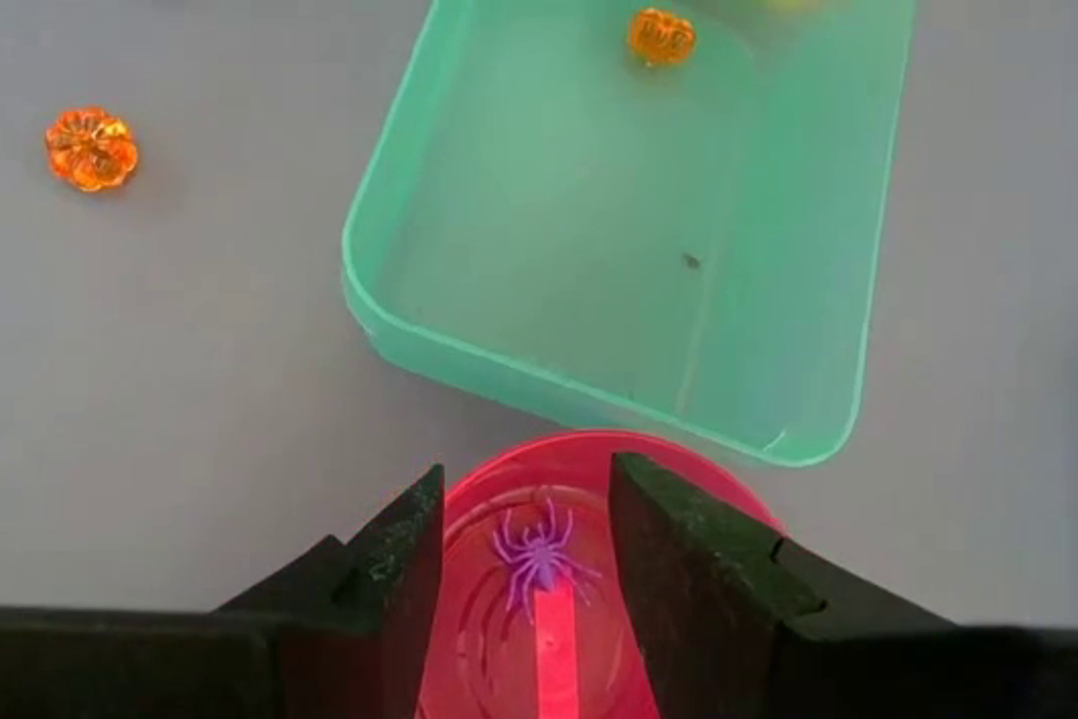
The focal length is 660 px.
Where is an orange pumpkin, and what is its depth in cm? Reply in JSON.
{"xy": [662, 37], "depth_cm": 23.2}
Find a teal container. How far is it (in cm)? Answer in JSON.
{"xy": [614, 224], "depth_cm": 22.9}
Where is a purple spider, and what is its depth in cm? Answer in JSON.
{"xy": [536, 559], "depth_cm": 19.4}
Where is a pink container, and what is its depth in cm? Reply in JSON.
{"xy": [551, 675], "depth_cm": 19.2}
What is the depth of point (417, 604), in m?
0.080
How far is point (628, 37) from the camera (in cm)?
24.2
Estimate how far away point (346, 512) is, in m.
0.192
